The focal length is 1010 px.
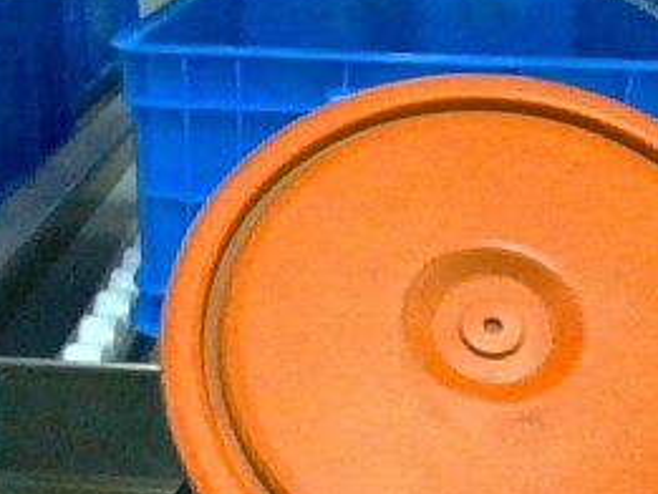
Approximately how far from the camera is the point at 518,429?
2.53 inches

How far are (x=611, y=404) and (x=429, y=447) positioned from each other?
12 mm

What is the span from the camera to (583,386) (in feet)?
0.216

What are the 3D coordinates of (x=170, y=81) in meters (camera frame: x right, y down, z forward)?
(-0.080, -0.083, 0.511)

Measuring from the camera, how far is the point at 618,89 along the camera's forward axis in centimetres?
53.2

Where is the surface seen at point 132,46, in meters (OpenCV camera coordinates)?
(-0.097, -0.099, 0.500)

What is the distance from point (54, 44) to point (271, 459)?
888mm

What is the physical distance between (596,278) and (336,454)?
2.1 centimetres

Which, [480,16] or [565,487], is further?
[480,16]

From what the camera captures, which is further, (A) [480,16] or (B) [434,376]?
(A) [480,16]

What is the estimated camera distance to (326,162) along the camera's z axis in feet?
0.236

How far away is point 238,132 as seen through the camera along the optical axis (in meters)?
0.518

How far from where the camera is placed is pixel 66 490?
0.535 metres

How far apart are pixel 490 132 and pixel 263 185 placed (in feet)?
0.054

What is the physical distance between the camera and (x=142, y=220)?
0.544m

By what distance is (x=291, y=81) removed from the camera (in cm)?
50.7

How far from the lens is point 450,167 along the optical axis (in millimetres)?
71

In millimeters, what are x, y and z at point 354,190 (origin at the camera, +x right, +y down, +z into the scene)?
(2, -4, 71)
